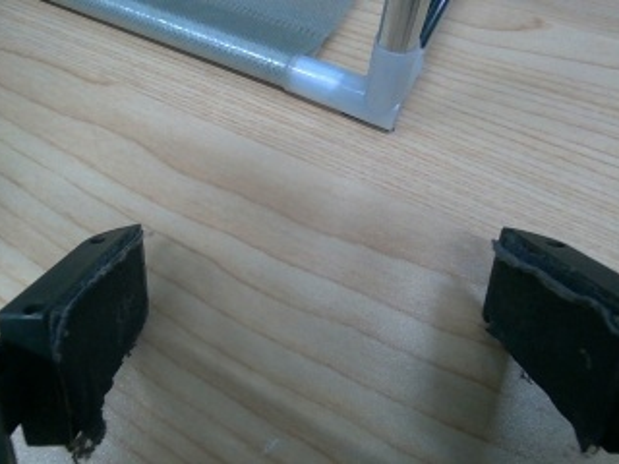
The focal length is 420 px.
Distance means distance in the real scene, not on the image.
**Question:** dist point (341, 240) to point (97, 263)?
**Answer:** Best guess: 2.5 in.

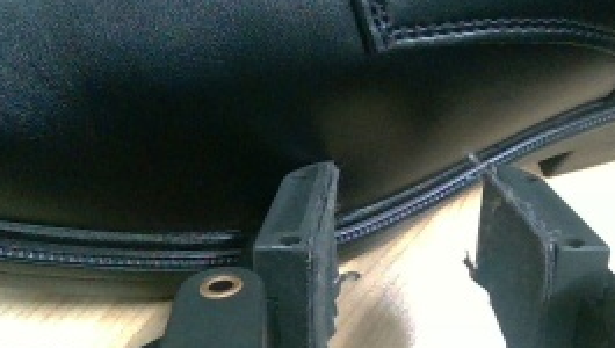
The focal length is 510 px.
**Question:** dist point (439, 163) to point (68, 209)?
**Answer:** Best guess: 3.6 in.

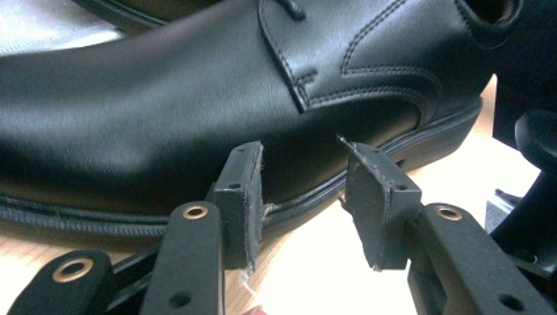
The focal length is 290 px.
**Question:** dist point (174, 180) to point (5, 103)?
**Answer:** Best guess: 2.8 in.

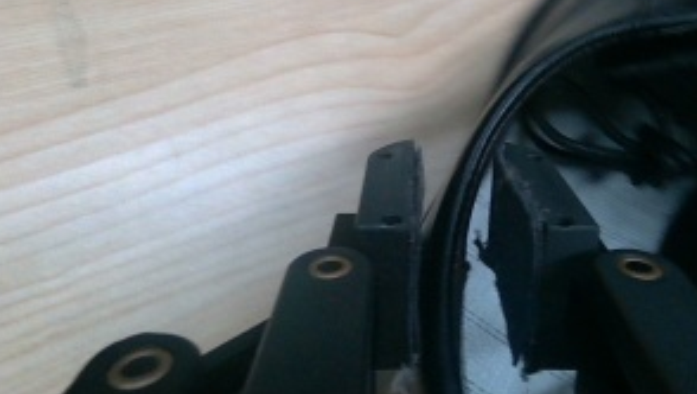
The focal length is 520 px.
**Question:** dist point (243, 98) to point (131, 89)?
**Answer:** Best guess: 1.6 in.

